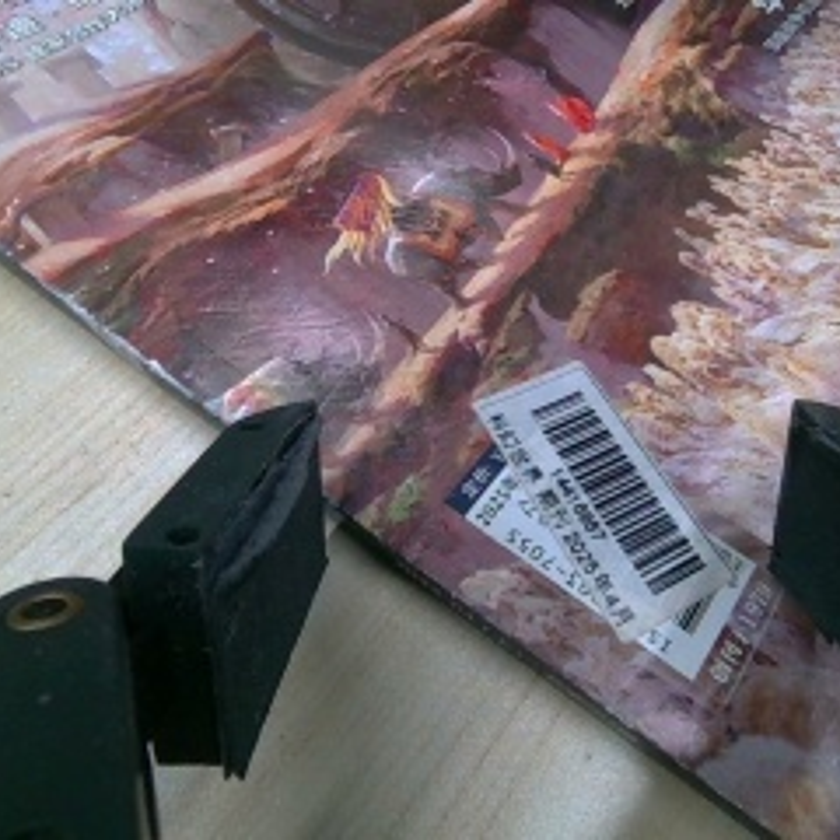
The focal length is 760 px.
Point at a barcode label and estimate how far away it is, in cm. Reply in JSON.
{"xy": [635, 547], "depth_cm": 11.0}
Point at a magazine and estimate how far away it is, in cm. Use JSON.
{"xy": [547, 229], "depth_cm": 13.5}
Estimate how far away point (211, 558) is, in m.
0.06
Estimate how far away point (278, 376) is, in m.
0.12
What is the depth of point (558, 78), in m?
0.15
